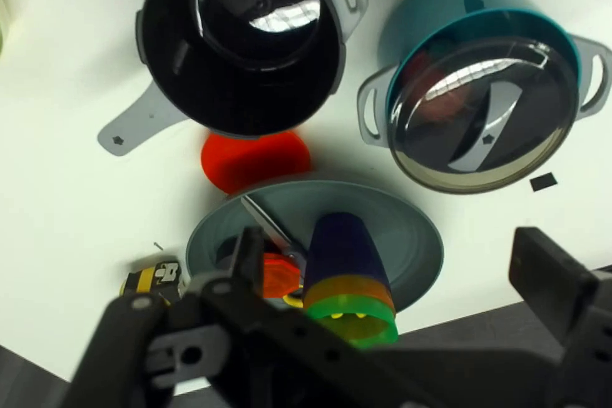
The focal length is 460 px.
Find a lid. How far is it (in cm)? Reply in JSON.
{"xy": [484, 111], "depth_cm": 26.7}
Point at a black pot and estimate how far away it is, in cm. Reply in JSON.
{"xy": [248, 77], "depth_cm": 33.2}
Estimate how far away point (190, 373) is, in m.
0.12
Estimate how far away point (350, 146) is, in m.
0.40
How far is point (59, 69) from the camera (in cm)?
36.0
